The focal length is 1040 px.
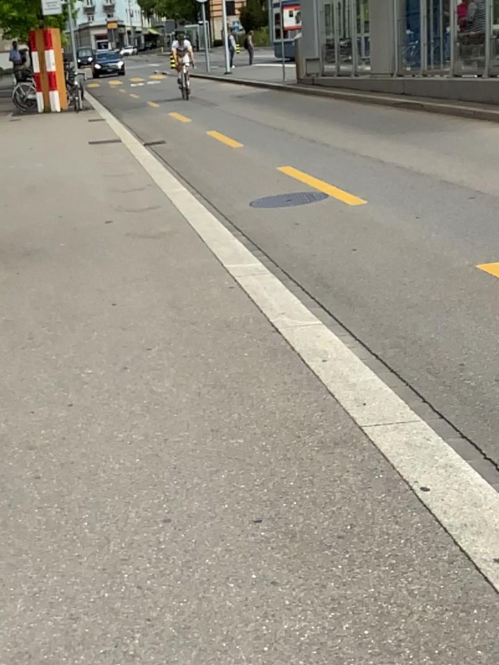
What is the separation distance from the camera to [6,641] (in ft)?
8.31

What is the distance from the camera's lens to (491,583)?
9.06 feet

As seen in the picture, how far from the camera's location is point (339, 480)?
3.43 metres

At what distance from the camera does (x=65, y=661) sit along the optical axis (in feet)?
8.02

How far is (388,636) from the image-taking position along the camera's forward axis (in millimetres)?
2520

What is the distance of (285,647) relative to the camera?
249cm

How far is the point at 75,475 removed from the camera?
3.54 meters

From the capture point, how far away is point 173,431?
12.8 feet

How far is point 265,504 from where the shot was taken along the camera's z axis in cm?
327
